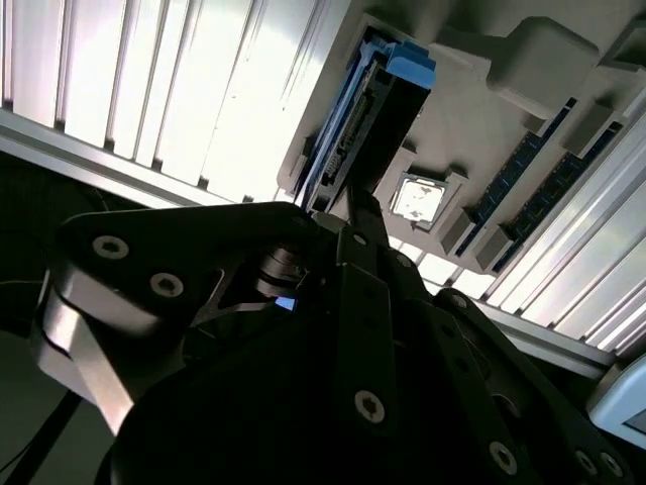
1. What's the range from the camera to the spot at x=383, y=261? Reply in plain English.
The camera's distance to the spot at x=383, y=261 comes out to 13cm.
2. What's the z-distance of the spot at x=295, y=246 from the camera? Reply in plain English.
The spot at x=295, y=246 appears at a camera distance of 11cm.
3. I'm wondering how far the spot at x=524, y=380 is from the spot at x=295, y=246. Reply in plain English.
A string stretched from the spot at x=295, y=246 to the spot at x=524, y=380 would measure 7cm.
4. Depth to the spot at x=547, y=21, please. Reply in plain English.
The image puts the spot at x=547, y=21 at a depth of 14cm.
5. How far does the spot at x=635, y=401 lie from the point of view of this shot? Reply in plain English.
From the lens, the spot at x=635, y=401 is about 39cm away.
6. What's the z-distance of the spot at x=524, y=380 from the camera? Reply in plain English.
Relative to the camera, the spot at x=524, y=380 sits at a depth of 10cm.
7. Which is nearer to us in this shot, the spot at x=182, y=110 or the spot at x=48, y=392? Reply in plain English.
Of the spot at x=182, y=110 and the spot at x=48, y=392, the shallower in depth is the spot at x=182, y=110.
